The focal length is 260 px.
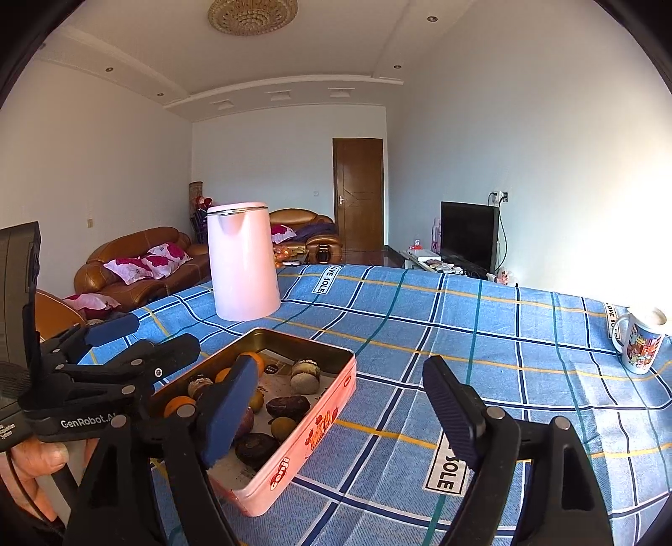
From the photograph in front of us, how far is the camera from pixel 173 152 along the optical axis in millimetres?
3108

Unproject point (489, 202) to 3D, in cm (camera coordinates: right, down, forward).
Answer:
(106.3, -61.6, 153.5)

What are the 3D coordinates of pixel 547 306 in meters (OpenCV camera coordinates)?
(0.378, 0.031, 0.354)

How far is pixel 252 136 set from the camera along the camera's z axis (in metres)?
3.683

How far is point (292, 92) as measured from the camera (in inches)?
120.98

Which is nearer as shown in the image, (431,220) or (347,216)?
(431,220)

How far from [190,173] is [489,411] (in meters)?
4.987

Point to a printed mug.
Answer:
(641, 342)

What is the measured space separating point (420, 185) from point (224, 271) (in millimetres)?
2978

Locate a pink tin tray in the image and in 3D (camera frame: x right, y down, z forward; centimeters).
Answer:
[324, 416], at (-1.4, 11.4, 21.4)

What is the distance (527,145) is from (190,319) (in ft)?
5.972

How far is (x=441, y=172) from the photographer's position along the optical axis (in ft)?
7.523

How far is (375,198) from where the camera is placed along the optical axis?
14.101 feet

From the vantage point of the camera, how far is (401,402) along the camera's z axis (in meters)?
0.256

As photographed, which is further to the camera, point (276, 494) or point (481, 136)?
point (481, 136)

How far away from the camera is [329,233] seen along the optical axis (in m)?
3.685

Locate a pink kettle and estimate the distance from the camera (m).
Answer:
(242, 261), 0.433 m

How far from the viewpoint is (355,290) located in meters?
0.508

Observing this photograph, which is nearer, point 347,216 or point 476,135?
point 476,135

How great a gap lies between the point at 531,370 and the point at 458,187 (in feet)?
7.181
